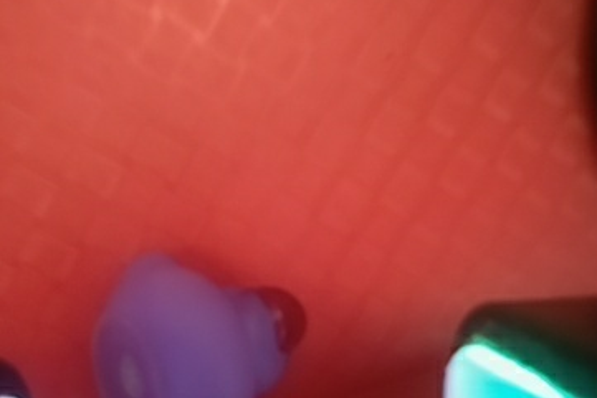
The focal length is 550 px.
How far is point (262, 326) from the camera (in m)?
0.08
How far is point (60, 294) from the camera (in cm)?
9.3
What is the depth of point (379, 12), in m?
0.10
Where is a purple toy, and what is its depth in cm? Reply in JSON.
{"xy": [182, 364], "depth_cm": 7.4}
